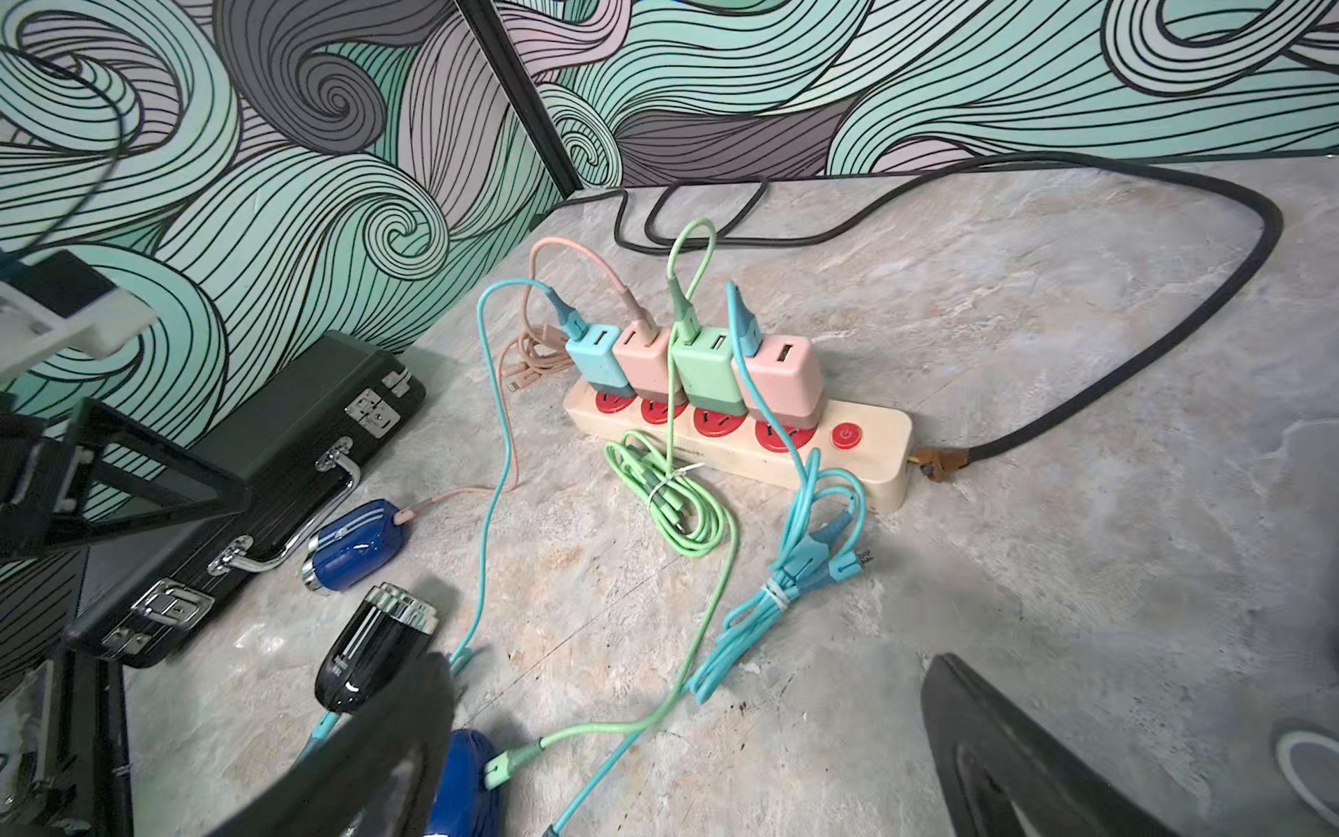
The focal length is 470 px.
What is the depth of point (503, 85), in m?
0.689
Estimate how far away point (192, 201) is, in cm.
48.5
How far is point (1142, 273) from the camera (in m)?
0.288
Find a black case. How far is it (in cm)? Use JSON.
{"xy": [341, 396], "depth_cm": 44.4}
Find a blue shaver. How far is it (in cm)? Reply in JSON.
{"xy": [360, 538], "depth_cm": 36.2}
